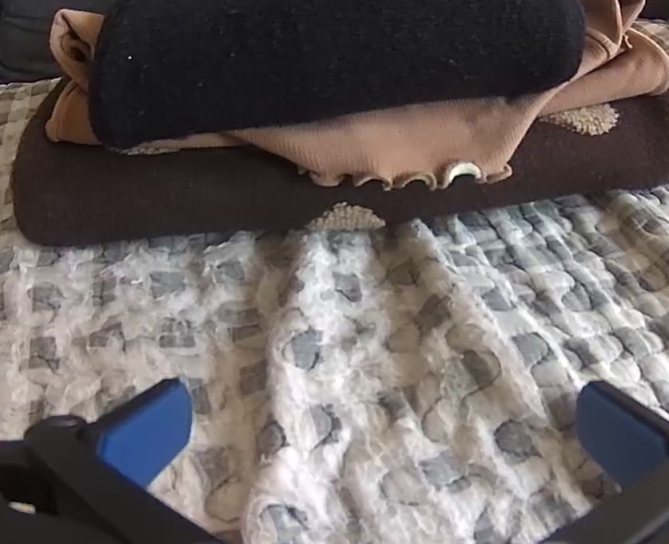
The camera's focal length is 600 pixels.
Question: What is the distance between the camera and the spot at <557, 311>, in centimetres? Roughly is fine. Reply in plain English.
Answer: The camera sees the spot at <557, 311> at a depth of 27 centimetres.

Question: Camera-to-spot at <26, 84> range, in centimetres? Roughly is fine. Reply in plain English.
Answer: The z-distance from the camera to the spot at <26, 84> is 45 centimetres.

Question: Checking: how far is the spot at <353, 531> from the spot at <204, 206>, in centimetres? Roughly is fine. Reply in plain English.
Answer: A straight line from the spot at <353, 531> to the spot at <204, 206> would be 17 centimetres long.

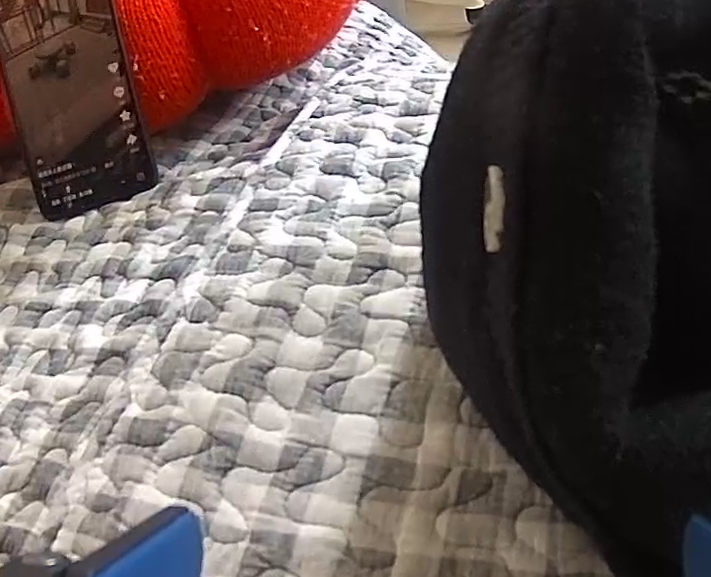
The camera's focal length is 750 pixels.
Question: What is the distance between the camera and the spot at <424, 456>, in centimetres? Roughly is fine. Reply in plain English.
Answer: The camera sees the spot at <424, 456> at a depth of 24 centimetres.

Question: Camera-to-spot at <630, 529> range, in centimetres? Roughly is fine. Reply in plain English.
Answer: The z-distance from the camera to the spot at <630, 529> is 16 centimetres.

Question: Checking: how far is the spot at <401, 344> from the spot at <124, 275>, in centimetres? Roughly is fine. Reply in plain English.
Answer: A straight line from the spot at <401, 344> to the spot at <124, 275> would be 15 centimetres long.

